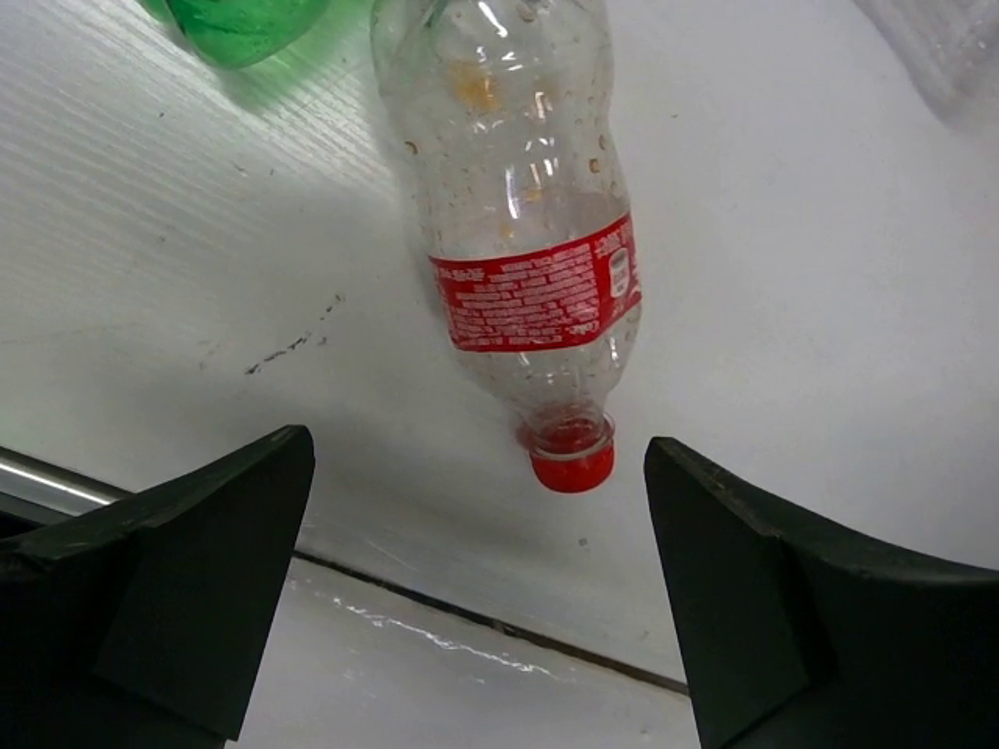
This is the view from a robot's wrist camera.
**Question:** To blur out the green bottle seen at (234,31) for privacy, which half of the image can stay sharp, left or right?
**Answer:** right

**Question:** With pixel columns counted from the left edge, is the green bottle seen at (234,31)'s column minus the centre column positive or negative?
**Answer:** negative

